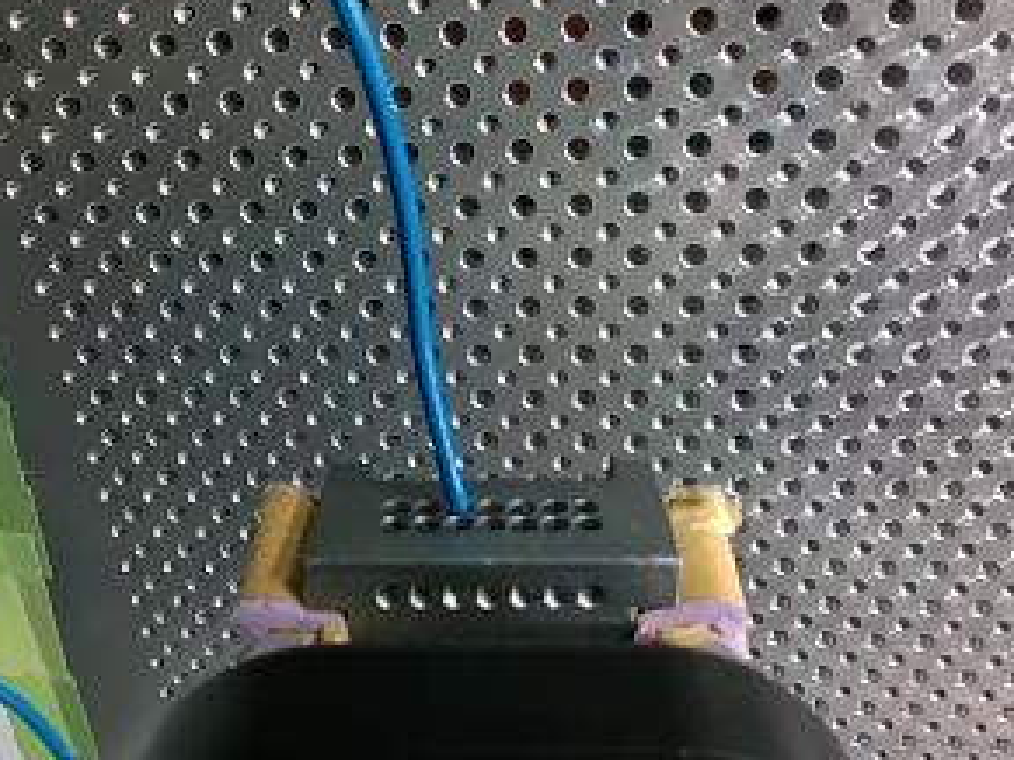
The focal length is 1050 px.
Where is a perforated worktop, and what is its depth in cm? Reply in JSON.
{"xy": [869, 273], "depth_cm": 36.9}
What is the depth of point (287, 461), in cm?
44.1
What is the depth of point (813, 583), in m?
0.442
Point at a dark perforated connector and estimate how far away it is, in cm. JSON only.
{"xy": [489, 563], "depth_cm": 11.3}
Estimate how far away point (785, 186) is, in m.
0.358
